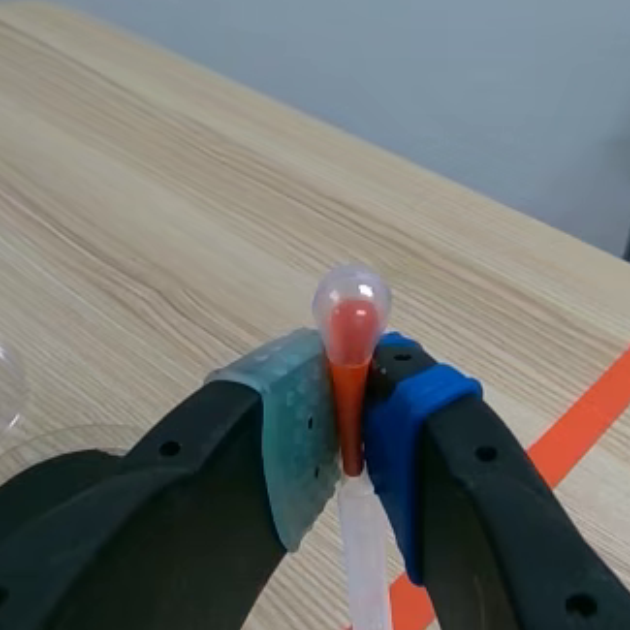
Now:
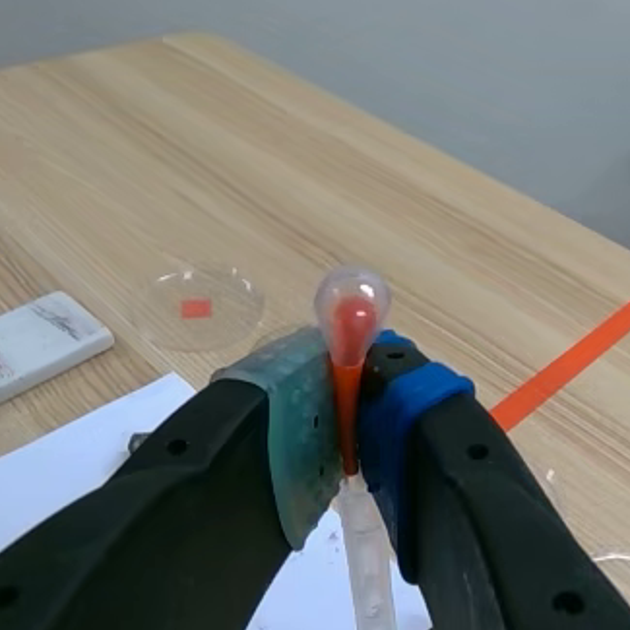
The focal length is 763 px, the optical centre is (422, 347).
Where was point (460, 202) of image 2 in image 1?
[372, 203]
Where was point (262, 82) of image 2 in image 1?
[105, 55]
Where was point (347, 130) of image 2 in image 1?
[216, 112]
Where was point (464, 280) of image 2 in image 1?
hidden
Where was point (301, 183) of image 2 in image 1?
[134, 187]
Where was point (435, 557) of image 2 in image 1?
on the gripper
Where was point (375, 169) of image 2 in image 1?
[249, 163]
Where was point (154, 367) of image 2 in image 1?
out of view
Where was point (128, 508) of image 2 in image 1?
on the gripper
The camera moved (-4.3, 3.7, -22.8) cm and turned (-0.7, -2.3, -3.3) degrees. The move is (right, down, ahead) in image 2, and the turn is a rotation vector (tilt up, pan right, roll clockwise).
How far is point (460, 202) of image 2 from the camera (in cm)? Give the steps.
In image 1: (372, 203)
Lens distortion: small
Without the rotation = (372, 203) rotated by (0.7, 2.3, 3.3) degrees = (411, 192)
Disparity in x = 411 - 460 = -49 px
Pixels from centre = 411 - 422 = -11 px
Depth = (focal length * move right - pixels from centre * move ahead) / disparity = (763 * (-4.3) - (-11) * (-22.8)) / (-49) = (-3280.9 - 250.8) / (-49) = -3531.7 / (-49) = 72.1 cm
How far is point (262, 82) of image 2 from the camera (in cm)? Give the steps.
In image 1: (105, 55)
Lens distortion: small
Without the rotation = (105, 55) rotated by (0.7, 2.3, 3.3) degrees = (156, 32)
Disparity in x = 156 - 262 = -106 px
Pixels from centre = 156 - 422 = -266 px
Depth = (focal length * move right - pixels from centre * move ahead) / disparity = (763 * (-4.3) - (-266) * (-22.8)) / (-106) = (-3280.9 - 6064.8) / (-106) = -9345.7 / (-106) = 88.2 cm
